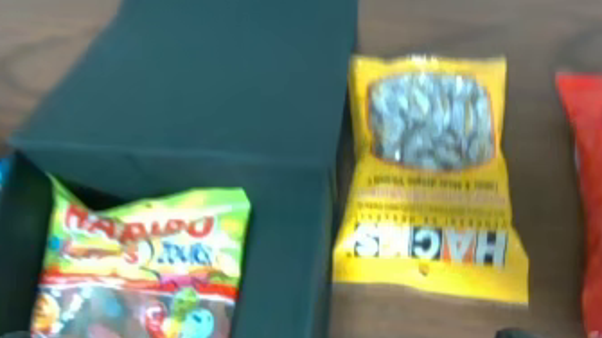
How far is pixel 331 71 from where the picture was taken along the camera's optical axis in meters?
0.39

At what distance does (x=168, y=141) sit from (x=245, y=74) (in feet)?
0.27

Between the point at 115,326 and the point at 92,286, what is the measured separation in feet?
0.10

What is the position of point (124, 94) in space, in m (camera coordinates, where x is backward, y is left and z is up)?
(-0.381, 0.118, 0.050)

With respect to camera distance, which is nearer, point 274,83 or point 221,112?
point 221,112

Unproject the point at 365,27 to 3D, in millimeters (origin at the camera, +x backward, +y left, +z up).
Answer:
(-456, -49, 109)

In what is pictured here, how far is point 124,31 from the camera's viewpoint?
0.45 metres

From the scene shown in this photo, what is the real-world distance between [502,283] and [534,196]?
0.07 m

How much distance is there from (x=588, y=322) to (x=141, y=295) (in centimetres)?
26.2

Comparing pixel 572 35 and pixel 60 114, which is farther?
pixel 572 35

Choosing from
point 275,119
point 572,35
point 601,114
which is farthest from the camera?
point 572,35

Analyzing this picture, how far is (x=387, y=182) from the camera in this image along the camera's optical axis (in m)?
0.37

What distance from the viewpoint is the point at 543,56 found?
1.410ft

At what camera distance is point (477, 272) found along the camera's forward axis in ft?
1.16

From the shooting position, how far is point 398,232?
0.36 metres

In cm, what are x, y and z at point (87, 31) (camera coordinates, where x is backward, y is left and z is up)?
(-48.1, 18.2, 11.7)

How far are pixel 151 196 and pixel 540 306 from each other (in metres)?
0.25

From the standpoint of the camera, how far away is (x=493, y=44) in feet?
1.44

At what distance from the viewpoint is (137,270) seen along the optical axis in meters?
0.36

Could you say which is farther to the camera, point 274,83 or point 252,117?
point 274,83

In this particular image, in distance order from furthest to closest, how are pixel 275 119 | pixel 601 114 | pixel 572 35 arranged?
pixel 572 35
pixel 601 114
pixel 275 119

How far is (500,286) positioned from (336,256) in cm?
9.7

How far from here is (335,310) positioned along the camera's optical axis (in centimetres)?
36.7
